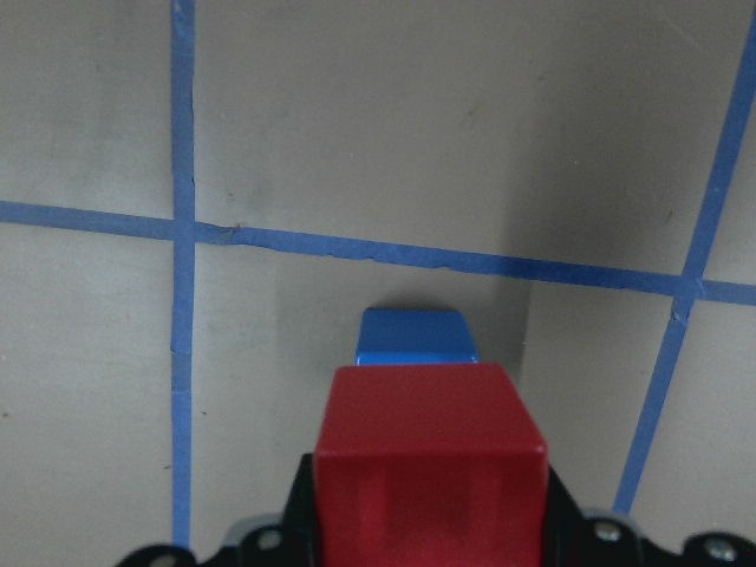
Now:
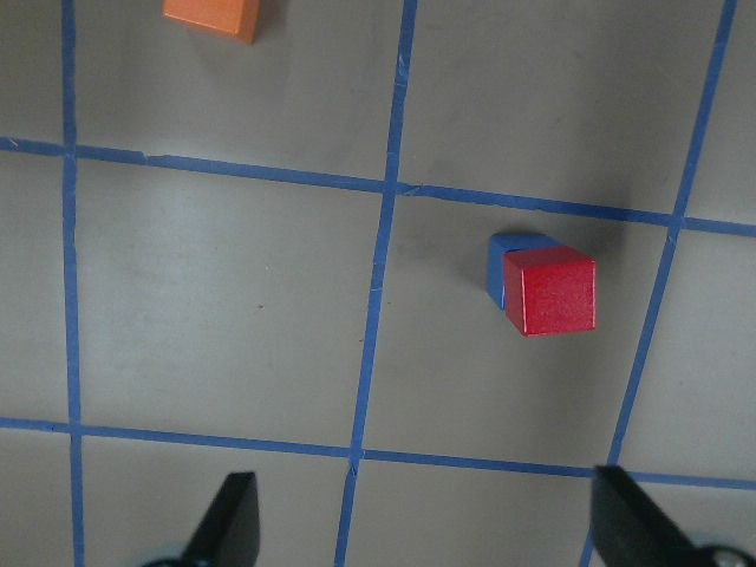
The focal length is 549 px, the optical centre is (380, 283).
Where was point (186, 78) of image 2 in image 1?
out of view
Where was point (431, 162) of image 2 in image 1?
[250, 188]
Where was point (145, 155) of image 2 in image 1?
out of view
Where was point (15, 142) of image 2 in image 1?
out of view
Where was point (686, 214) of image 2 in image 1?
[707, 276]
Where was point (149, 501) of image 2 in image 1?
out of view
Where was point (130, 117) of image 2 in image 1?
out of view
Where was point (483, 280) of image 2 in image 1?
hidden
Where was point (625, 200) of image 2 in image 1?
[596, 252]
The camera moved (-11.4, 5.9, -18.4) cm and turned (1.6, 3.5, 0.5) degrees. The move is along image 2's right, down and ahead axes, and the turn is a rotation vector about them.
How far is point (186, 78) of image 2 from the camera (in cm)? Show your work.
Match in image 1: out of view, so can't triangulate
Depth by eye ≈ 40.6 cm
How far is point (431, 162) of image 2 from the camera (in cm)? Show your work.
Match in image 1: (250, 188)
Lens distortion: small
With the camera's turn undone = (250, 188) rotated by (-1.6, -3.5, -0.5) degrees = (214, 204)
Shift in x = 214 - 431 = -217 px
Pixels from centre = 214 - 380 = -166 px
Depth = (focal length · move right - pixels from centre · move ahead) / shift = (549 · (-11.4) - (-166) · (-18.4)) / (-217) = (-6258.6 - 3054.4) / (-217) = -9313 / (-217) = 42.9 cm
